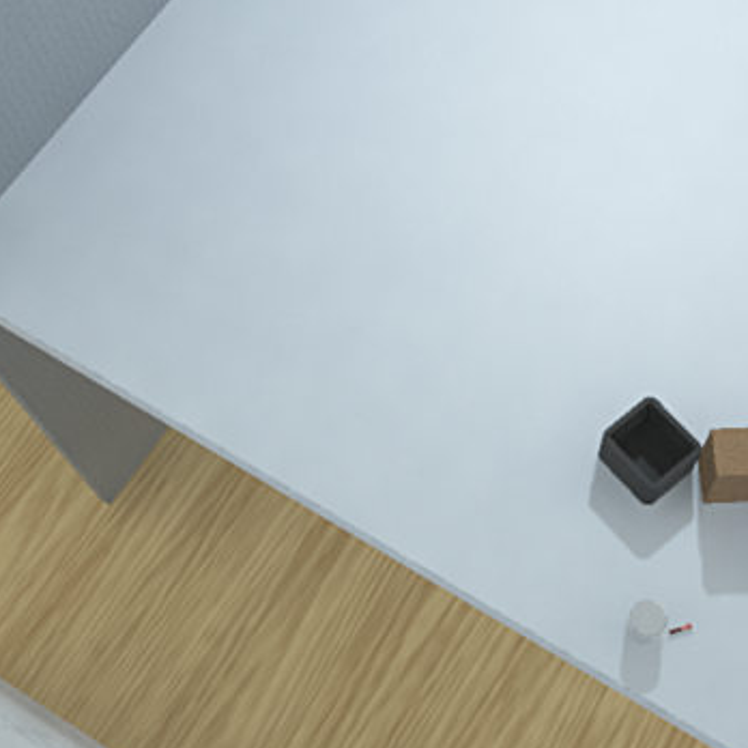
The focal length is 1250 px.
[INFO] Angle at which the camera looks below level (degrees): 65
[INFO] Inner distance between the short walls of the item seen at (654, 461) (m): 0.062
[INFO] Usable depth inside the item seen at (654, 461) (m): 0.041
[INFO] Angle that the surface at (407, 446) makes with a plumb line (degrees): 90
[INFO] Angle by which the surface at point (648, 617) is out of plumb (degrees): 90
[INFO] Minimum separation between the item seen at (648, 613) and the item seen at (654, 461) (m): 0.101
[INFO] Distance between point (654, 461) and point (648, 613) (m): 0.160
